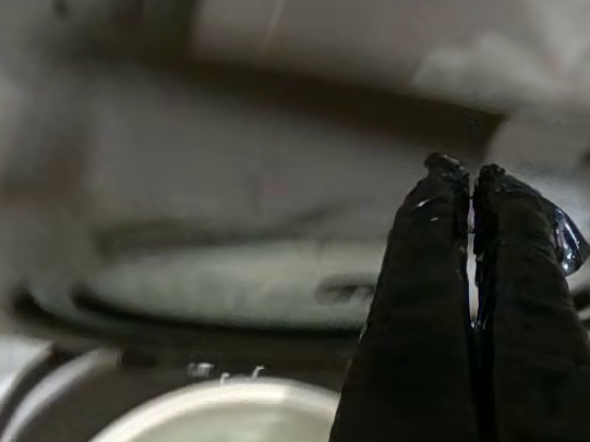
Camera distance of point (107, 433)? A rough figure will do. approx. 15 inches
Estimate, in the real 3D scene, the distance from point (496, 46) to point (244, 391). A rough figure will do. approx. 10 inches
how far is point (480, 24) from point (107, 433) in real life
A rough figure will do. approx. 12 inches
